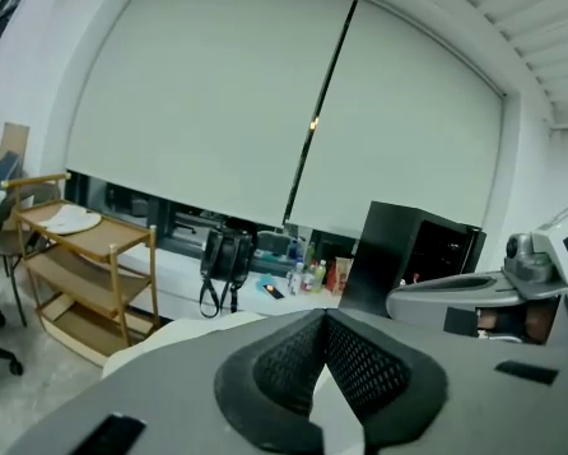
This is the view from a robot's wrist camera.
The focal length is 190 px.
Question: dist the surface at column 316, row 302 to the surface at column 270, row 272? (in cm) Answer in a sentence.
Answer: My estimate is 36.5 centimetres.

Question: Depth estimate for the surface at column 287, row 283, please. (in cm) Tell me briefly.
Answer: 118.6 centimetres or so.

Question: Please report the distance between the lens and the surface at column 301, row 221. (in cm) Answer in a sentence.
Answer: I'd say 111.7 centimetres.

